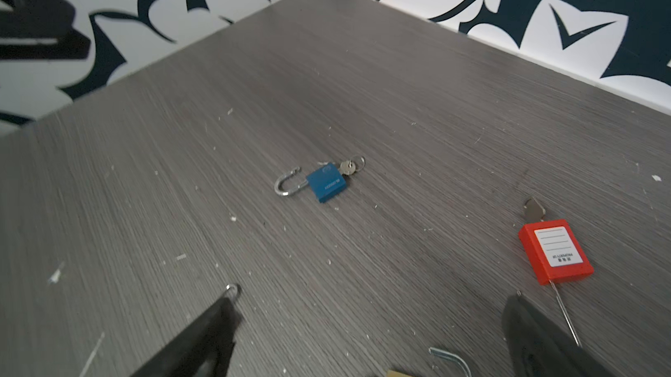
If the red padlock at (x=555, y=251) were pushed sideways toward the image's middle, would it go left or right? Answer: left
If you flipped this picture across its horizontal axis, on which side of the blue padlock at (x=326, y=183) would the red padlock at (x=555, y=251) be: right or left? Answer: right
